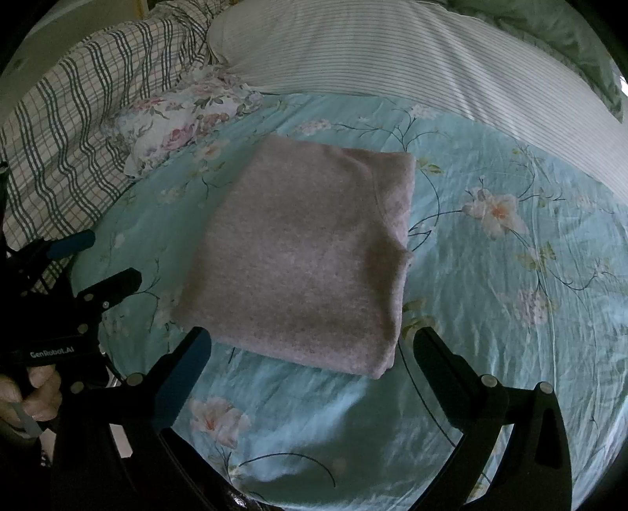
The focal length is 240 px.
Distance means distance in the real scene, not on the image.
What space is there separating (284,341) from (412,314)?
4.81 inches

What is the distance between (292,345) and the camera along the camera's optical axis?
183mm

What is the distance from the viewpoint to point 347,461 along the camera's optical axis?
140 millimetres

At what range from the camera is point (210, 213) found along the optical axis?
34.5 centimetres

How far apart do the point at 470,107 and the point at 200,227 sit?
1.925 feet

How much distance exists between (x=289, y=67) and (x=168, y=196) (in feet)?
1.48

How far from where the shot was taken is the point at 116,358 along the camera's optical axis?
0.22m

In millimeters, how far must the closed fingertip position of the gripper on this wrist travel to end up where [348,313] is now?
76

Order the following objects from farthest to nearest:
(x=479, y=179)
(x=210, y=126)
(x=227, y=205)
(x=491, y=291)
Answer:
(x=210, y=126), (x=479, y=179), (x=227, y=205), (x=491, y=291)

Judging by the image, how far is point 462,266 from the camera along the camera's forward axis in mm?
230

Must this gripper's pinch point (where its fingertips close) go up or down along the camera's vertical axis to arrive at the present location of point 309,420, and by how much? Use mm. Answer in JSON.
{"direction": "down", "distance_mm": 96}

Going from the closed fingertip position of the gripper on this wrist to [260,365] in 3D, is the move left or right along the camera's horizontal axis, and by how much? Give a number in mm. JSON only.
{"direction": "left", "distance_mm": 45}

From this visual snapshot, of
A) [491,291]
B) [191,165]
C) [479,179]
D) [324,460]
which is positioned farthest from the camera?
[191,165]

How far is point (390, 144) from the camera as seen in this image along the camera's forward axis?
376 mm

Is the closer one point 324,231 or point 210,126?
point 324,231

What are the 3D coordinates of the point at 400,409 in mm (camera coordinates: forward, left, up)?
(157, -72, -120)

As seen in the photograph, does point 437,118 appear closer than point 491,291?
No

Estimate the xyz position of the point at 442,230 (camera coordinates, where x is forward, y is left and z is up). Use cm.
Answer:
(27.1, -16.6, 3.5)

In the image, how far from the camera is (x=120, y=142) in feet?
1.44

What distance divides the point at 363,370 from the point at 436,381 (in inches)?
3.71

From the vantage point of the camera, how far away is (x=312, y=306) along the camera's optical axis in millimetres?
205

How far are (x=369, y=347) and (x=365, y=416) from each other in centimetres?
6.0

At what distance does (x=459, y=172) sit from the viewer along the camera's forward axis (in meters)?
0.32

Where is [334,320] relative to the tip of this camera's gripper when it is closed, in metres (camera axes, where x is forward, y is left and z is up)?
(0.065, -0.019, -0.014)

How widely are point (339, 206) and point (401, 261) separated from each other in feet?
0.31

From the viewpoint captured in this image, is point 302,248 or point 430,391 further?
point 302,248

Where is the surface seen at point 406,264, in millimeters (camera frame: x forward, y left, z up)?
(182, -76, -5)
